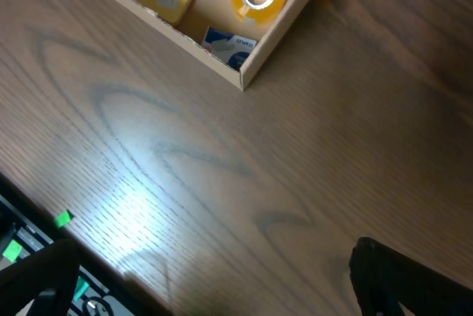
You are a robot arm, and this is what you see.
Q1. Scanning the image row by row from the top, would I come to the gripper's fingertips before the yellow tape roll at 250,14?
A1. Nope

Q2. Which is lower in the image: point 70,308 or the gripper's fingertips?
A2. Point 70,308

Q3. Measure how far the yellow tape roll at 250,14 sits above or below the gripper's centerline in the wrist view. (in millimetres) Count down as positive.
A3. -83

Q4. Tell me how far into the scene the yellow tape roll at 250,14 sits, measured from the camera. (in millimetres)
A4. 280

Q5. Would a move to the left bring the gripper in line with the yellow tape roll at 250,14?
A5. Nope

